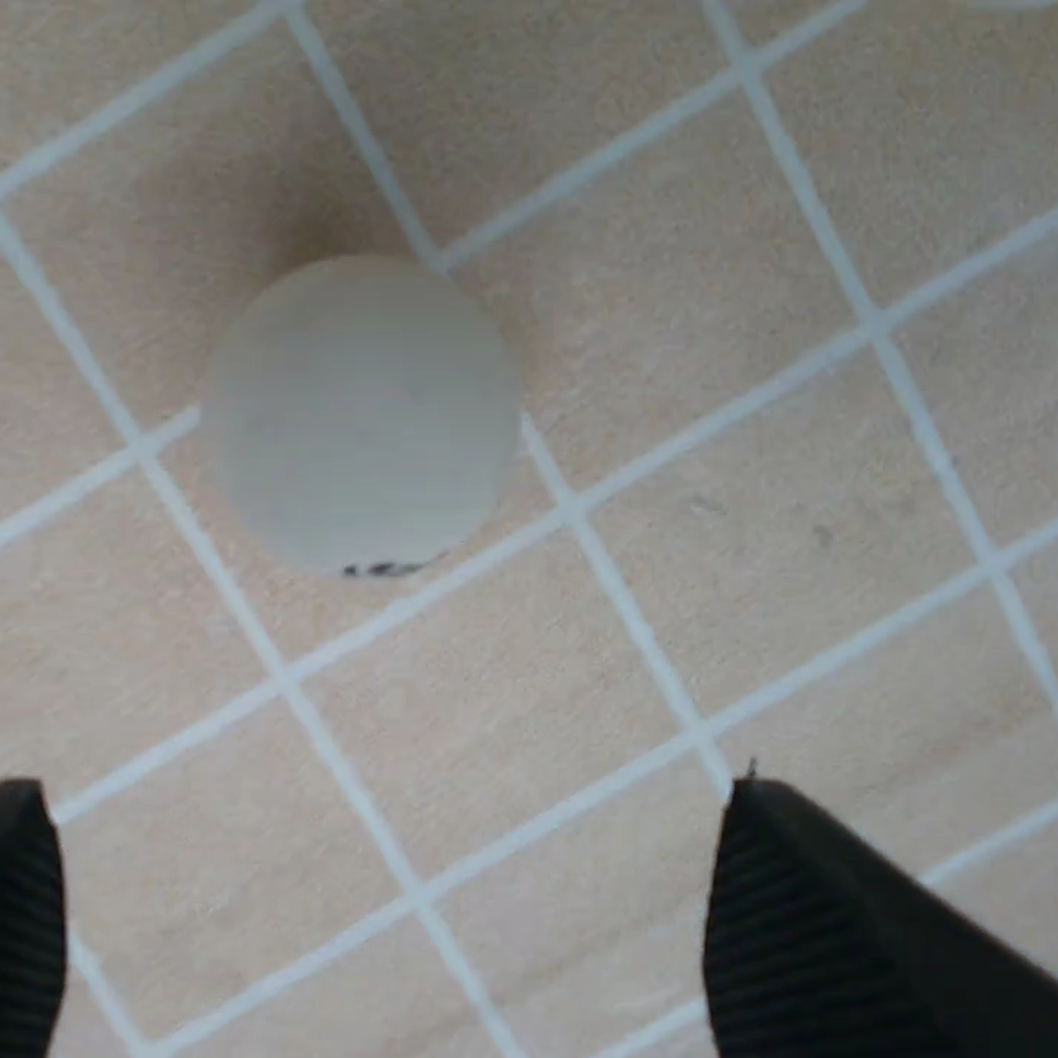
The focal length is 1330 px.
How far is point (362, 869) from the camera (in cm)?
20.2
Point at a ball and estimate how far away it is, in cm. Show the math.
Position in the image: (359, 398)
Opposite edges: (275, 285), (451, 549)
Size in pixels = sqrt((451 - 275)**2 + (549 - 285)**2) = 317 px
Real size ~ 3.8 cm
Depth = focal length * real size / size in pixels = 1330 * 3.8 / 317 = 15.9 cm
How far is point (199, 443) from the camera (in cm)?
18.9
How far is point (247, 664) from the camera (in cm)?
19.5
